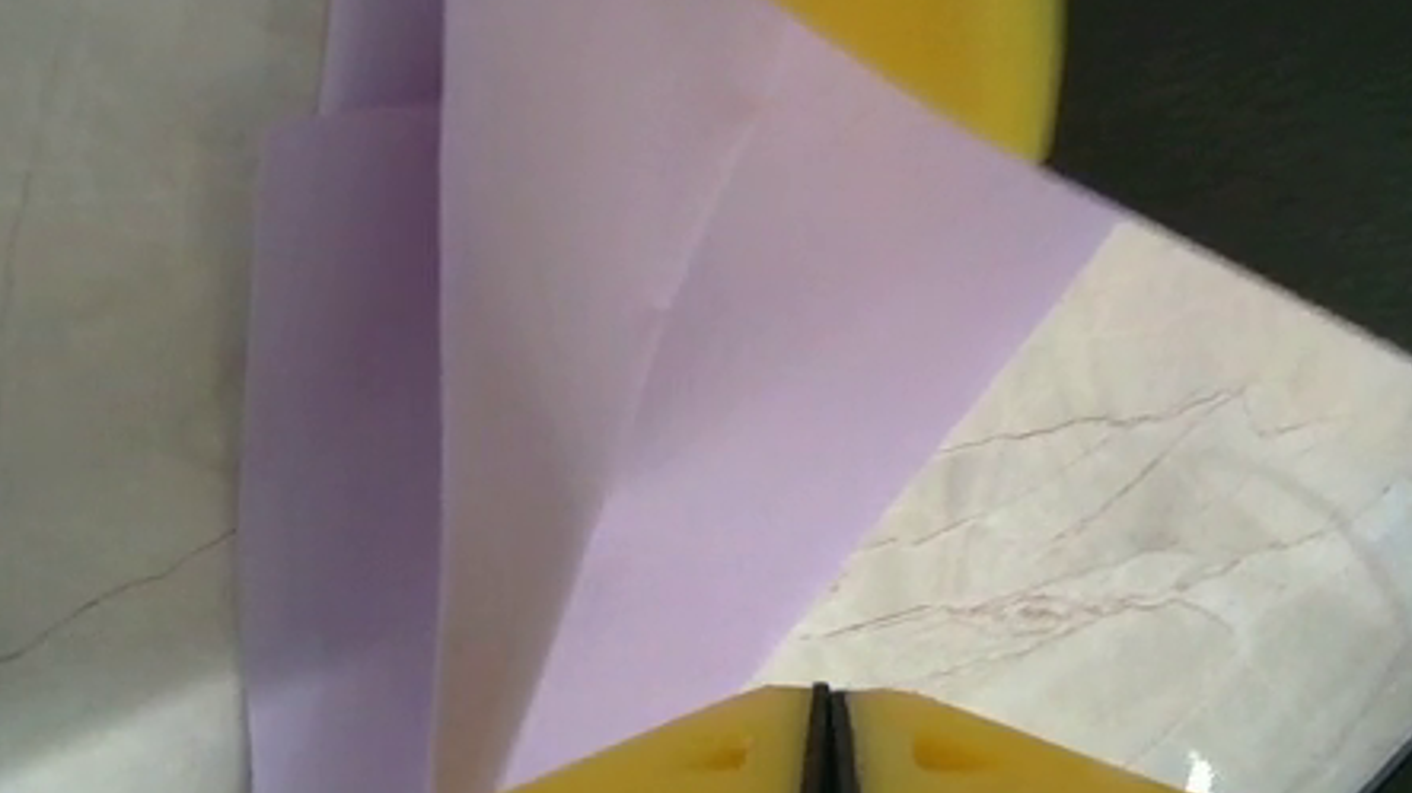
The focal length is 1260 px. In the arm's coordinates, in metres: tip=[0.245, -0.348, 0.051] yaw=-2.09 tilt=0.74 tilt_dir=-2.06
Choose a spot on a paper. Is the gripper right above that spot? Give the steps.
Paper: at (734, 281)
Where the gripper would land: (580, 546)
Offset right in the image ≈ 0.018 m
Offset up in the image ≈ 0.022 m
Image right, in the arm's axes = (cos(yaw), sin(yaw)) = (cos(-2.09), sin(-2.09)) = (-0.496, -0.868)
Image up, in the arm's axes = (-sin(yaw), cos(yaw)) = (0.868, -0.496)
Move = offset right * image right + offset up * image up = 0.018 * (-0.496, -0.868) + 0.022 * (0.868, -0.496) = (0.010, -0.027) m
New position = tip + move = (0.245, -0.348) + (0.010, -0.027) = (0.255, -0.375) m
Distance to move = sqrt(0.010^2 + (-0.027)^2) = 0.029 m
Lined up (within 0.02 m)? 0.029 >= 0.02, so no
